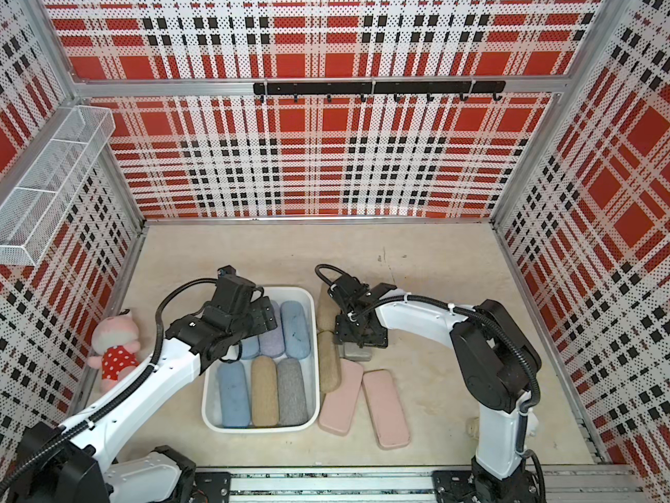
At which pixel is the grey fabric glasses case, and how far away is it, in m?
(292, 411), 0.818 m
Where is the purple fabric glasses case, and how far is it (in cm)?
(271, 344), 92.2 cm
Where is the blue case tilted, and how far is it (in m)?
(249, 346), 0.918 m
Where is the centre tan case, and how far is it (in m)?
(264, 392), 0.844 m
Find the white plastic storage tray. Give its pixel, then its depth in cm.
(310, 296), 96.5 cm
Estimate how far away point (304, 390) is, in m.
0.873
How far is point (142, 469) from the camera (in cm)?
56.8
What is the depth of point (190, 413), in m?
0.859
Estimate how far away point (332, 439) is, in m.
0.818
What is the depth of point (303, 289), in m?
0.977
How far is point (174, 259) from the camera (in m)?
1.136
